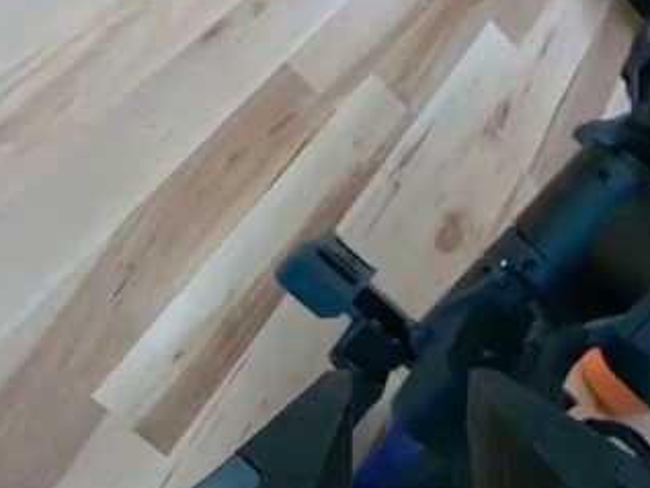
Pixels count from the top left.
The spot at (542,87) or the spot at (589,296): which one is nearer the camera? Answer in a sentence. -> Looking at the spot at (542,87) and the spot at (589,296), what sits nearer the lens is the spot at (589,296).
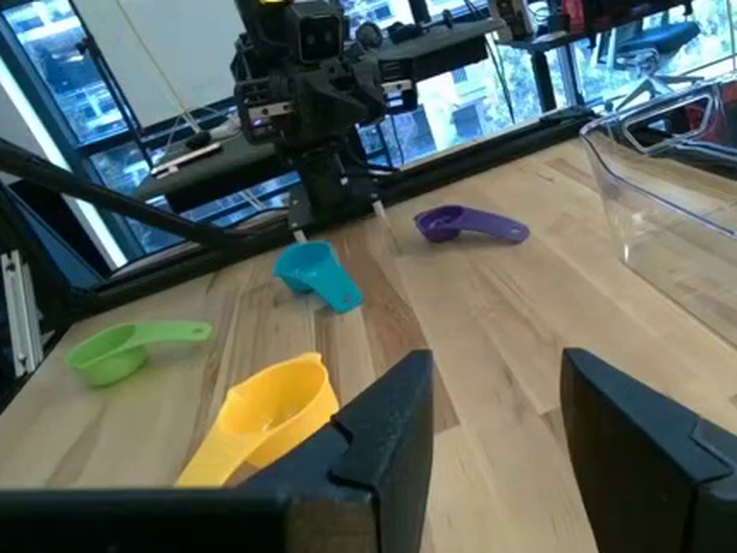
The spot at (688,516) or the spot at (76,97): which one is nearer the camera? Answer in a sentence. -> Looking at the spot at (688,516) and the spot at (76,97), what sits nearer the lens is the spot at (688,516).
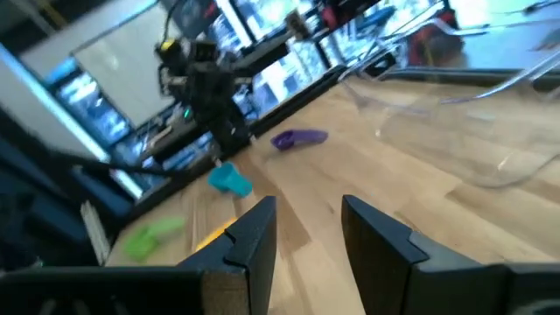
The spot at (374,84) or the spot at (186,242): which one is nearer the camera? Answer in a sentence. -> Looking at the spot at (374,84) and the spot at (186,242), what sits nearer the lens is the spot at (186,242).
